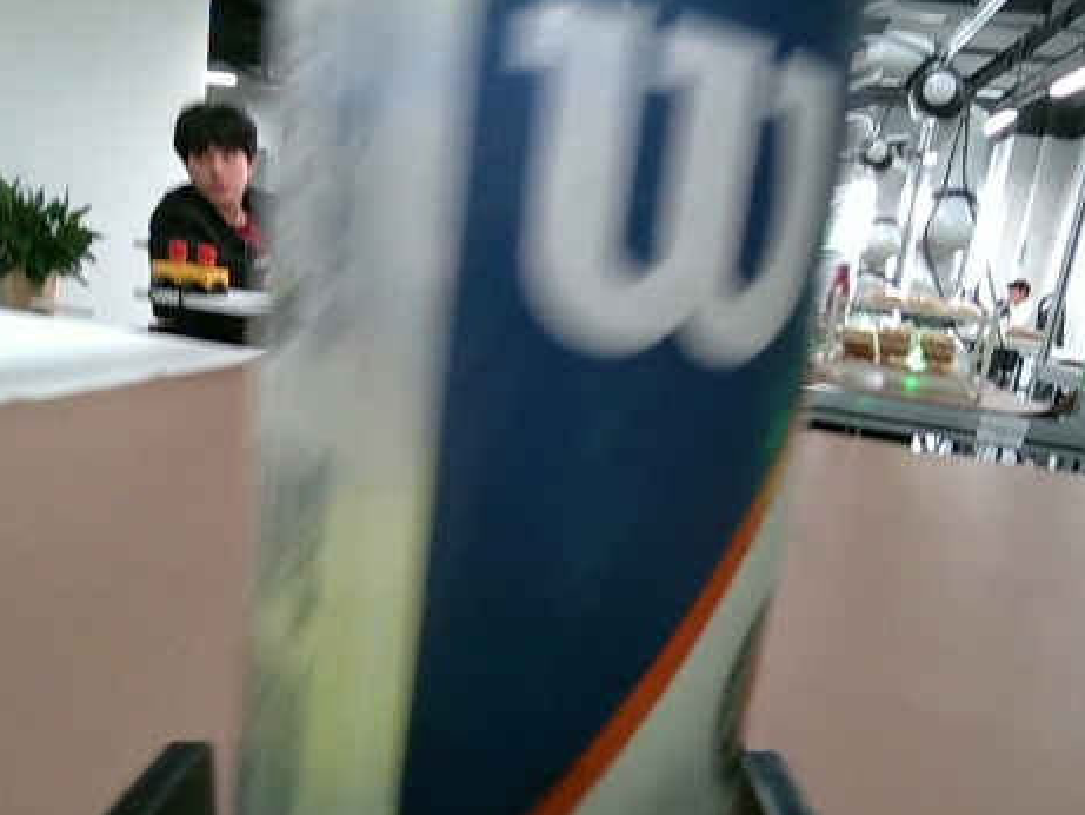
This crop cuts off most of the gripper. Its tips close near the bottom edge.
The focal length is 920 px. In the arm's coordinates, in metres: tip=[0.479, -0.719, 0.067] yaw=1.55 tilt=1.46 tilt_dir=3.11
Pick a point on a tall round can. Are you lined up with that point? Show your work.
Tall round can: pixel (563, 93)
Where the gripper would land if lowered straight down: below the image
Error right in the image ≈ -0.001 m
Error up in the image ≈ -0.063 m, ignoring height (the point only appears above the landing spot because of the viewpoint)
Image right, in the arm's axes = (cos(yaw), sin(yaw)) = (cos(1.55), sin(1.55)) = (0.021, 1.000)
Image up, in the arm's axes = (-sin(yaw), cos(yaw)) = (-1.000, 0.021)
Move = error right · image right + error up · image up = -0.001 · (0.021, 1.000) + (-0.063) · (-1.000, 0.021) = (0.063, -0.002) m
Target = tip + move = (0.479, -0.719) + (0.063, -0.002) = (0.542, -0.721) m
Distance to move = √(0.063² + (-0.002)²) = 0.063 m
Lined up (within 0.02 m)? 0.063 ≥ 0.02, so no
